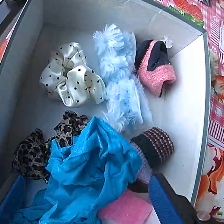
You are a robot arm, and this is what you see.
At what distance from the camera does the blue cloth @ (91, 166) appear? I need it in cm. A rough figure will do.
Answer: The camera sees the blue cloth @ (91, 166) at a depth of 15 cm.
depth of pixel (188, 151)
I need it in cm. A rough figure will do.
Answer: From the lens, pixel (188, 151) is about 20 cm away.
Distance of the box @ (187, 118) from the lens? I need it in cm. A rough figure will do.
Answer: From the lens, the box @ (187, 118) is about 22 cm away.
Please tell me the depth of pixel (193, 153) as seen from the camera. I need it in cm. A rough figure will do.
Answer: Looking through the camera, pixel (193, 153) is about 19 cm away.
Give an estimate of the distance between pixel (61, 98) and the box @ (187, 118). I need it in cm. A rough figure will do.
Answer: A straight line from pixel (61, 98) to the box @ (187, 118) would be 14 cm long.
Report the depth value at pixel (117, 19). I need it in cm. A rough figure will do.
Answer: The camera is separated from pixel (117, 19) by 23 cm.
